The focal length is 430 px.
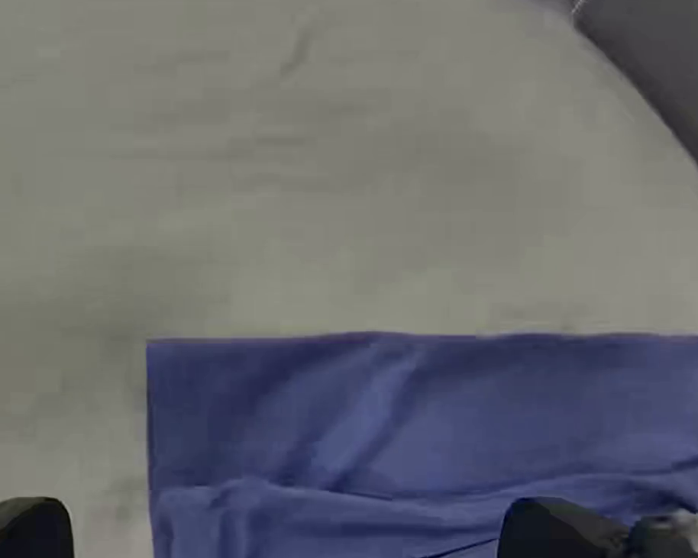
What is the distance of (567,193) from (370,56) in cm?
28.6

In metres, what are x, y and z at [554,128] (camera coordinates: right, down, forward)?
(0.304, -0.218, 0.576)

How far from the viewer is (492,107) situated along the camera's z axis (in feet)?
1.746

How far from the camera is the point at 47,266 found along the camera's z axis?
0.732 ft

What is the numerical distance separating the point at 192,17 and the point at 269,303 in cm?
37.9

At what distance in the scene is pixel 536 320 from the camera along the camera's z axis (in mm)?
340

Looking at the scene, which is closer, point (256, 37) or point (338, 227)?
point (338, 227)

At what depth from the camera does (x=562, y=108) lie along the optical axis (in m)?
0.648

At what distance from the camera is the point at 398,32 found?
57.1cm

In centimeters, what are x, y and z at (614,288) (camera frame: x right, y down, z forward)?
(28.3, 0.7, 41.2)

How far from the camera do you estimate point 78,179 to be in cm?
25.8

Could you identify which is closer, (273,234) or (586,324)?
(273,234)

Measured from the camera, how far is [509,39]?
77.5cm

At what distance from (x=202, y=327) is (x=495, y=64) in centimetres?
64.1

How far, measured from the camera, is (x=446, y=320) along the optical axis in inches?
11.95

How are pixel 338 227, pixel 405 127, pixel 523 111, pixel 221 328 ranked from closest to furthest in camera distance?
pixel 221 328 < pixel 338 227 < pixel 405 127 < pixel 523 111

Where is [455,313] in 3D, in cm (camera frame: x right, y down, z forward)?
(7.8, 2.4, 31.1)

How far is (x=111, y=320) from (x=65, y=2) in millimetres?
443

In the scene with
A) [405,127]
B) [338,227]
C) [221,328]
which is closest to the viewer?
[221,328]

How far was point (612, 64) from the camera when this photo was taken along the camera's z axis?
1158 millimetres

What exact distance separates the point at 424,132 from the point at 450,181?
68 mm

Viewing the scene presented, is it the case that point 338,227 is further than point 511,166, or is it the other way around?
point 511,166

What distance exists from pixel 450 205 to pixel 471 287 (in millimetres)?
83
